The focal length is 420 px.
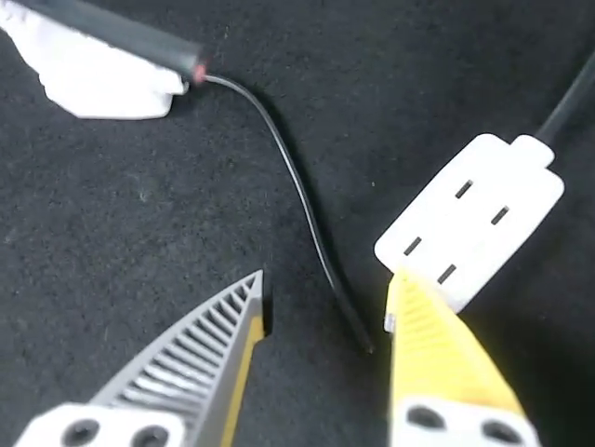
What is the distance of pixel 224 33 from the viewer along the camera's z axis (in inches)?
7.08

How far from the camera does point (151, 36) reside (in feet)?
0.235

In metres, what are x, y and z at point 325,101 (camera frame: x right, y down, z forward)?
(0.015, -0.044, 0.161)

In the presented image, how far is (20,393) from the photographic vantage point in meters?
0.166

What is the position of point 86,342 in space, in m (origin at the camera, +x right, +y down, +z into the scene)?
(-0.077, 0.048, 0.164)

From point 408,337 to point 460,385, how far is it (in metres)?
0.018

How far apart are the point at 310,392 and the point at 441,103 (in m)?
0.108

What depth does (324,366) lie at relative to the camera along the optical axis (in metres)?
0.139

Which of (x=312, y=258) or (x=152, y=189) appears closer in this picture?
(x=312, y=258)

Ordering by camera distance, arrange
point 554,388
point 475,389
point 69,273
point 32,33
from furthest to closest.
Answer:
point 69,273
point 32,33
point 554,388
point 475,389

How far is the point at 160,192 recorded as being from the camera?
0.558 feet

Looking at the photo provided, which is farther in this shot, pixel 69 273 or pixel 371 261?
pixel 69 273

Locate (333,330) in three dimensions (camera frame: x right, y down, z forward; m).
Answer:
(0.015, 0.037, 0.141)

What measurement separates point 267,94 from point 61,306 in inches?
4.64

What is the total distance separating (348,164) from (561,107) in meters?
0.071

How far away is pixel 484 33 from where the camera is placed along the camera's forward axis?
0.151 meters

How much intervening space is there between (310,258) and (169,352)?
0.212ft

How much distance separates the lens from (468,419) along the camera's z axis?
0.235 ft

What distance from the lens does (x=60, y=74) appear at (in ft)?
0.538

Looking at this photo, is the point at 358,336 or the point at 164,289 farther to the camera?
the point at 164,289

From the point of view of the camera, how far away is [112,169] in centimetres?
17.9

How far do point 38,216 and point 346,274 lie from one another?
0.441 feet

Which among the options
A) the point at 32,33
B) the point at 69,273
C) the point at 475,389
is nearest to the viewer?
the point at 475,389
